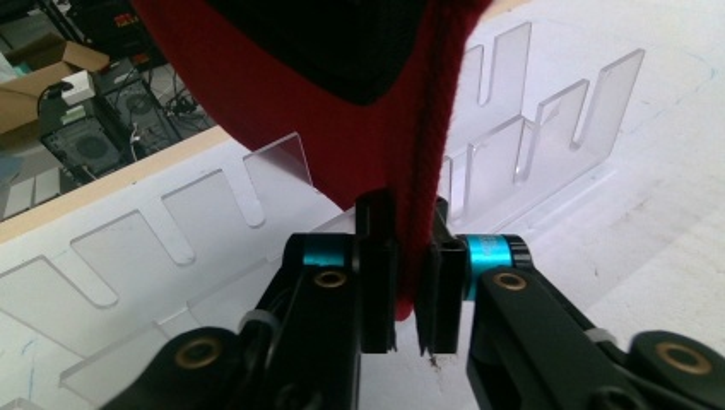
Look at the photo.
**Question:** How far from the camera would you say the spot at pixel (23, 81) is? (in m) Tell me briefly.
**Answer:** 1.789 m or so.

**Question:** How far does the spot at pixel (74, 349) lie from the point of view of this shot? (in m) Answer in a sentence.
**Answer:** It's about 0.175 m away.

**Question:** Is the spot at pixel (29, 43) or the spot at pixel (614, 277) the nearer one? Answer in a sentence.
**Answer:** The spot at pixel (614, 277) is closest.

